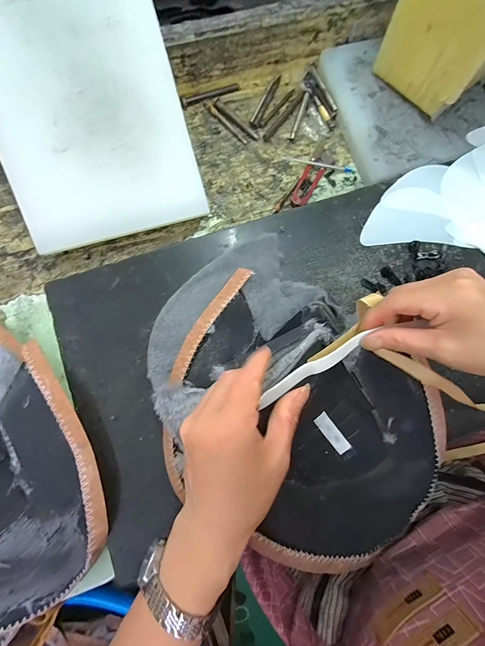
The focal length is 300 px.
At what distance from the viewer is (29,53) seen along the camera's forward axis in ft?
0.973

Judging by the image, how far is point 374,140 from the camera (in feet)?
1.248

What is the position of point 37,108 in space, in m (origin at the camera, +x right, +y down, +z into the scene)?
(-0.211, -0.221, 0.305)

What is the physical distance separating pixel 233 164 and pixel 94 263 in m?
0.221

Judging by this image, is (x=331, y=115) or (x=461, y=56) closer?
(x=461, y=56)

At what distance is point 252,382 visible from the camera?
0.202 m

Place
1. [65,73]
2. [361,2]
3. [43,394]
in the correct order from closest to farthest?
[43,394], [65,73], [361,2]

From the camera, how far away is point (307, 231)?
1.145 ft

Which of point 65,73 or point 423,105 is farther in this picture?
point 423,105

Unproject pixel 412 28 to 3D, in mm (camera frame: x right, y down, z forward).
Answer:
(192, -333, 335)

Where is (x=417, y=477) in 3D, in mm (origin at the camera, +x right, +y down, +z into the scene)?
(165, 145, 280)

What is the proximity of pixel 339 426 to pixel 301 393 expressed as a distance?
8.7 cm

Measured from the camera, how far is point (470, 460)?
1.277 feet

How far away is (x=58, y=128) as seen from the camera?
313mm

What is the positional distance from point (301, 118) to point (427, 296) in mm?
343

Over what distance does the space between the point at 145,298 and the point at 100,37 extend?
0.270 m

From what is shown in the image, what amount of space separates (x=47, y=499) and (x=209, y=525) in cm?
17.8

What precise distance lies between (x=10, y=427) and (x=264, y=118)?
1.550 feet

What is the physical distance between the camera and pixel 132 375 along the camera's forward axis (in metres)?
0.305

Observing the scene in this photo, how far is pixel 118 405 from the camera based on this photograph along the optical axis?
0.298 meters

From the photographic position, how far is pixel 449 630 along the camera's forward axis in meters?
0.184

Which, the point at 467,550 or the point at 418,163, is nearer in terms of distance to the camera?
the point at 467,550

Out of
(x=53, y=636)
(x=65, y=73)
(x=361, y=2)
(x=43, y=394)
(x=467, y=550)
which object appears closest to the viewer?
(x=467, y=550)
